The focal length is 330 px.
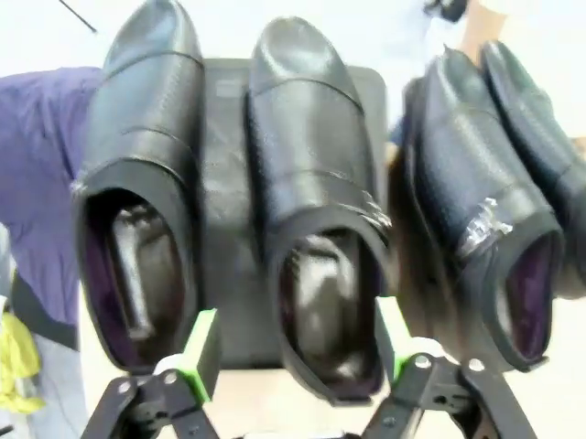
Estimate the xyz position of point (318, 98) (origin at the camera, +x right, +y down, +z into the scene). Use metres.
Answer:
(0.015, -0.083, 0.204)

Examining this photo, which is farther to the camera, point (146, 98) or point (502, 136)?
point (502, 136)

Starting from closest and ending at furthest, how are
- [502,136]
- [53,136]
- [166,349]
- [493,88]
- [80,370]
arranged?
[166,349] → [502,136] → [493,88] → [53,136] → [80,370]

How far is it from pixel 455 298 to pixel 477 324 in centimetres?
2.7

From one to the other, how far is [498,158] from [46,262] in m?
0.95

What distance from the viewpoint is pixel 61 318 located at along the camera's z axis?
2.237 feet

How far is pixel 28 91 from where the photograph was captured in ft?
1.55

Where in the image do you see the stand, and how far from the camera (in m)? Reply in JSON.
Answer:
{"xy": [224, 275], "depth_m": 0.242}

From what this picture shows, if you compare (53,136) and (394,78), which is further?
(394,78)

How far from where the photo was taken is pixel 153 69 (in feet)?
0.67

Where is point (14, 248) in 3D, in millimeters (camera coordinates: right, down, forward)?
(-786, 64, 683)

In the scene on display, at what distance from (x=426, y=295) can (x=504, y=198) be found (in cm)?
11.1

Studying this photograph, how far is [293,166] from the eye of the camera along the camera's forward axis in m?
0.19

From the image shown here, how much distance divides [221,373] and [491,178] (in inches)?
11.60

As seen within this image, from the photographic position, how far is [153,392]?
9.0 cm

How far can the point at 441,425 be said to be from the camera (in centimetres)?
31.7

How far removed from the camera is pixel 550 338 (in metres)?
0.19

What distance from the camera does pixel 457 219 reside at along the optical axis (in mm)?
209
